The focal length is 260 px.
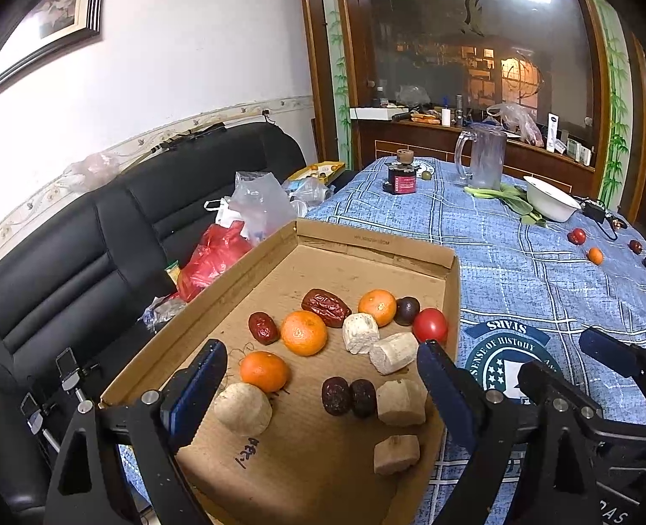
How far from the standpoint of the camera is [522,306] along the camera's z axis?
8.97 inches

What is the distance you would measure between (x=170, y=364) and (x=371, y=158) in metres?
1.317

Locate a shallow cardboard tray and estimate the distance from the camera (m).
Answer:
[453,289], 0.230 m

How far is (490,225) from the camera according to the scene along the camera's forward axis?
1.147ft

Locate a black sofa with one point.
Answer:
[91, 247]

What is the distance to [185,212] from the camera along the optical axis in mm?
878

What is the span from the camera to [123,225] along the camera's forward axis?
0.705 metres

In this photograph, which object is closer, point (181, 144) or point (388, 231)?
point (388, 231)

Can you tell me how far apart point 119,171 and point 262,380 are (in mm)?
1073

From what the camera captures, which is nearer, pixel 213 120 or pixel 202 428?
pixel 202 428

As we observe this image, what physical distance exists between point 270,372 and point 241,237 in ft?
2.012

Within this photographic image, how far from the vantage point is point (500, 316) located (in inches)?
8.70

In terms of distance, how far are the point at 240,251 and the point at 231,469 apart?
603 mm

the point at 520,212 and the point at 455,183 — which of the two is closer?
the point at 520,212

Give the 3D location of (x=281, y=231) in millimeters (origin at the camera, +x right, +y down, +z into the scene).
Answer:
(-49, -37, 307)

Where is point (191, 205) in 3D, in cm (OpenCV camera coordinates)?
(-50.6, -22.3, 90.0)

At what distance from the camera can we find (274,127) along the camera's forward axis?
1.181 m

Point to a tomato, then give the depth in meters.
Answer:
(430, 325), 0.194 meters

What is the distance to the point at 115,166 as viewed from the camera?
700 mm

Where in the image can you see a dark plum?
[407,310]

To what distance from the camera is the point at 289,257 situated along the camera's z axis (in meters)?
0.319
